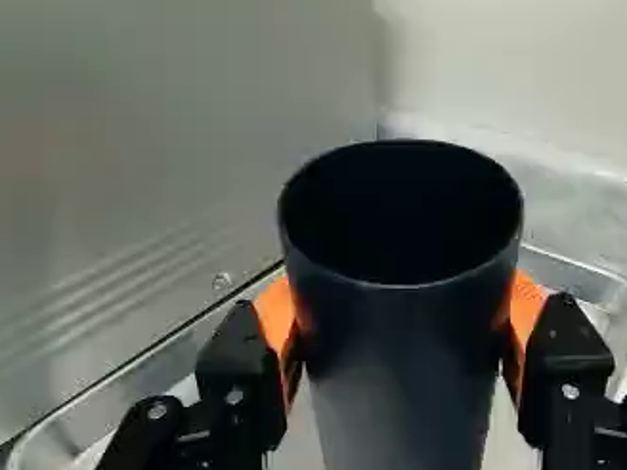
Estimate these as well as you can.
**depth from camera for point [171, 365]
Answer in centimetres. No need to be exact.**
31

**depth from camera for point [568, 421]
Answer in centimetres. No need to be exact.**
11

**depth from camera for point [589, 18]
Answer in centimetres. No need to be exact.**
29

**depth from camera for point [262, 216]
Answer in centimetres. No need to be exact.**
34

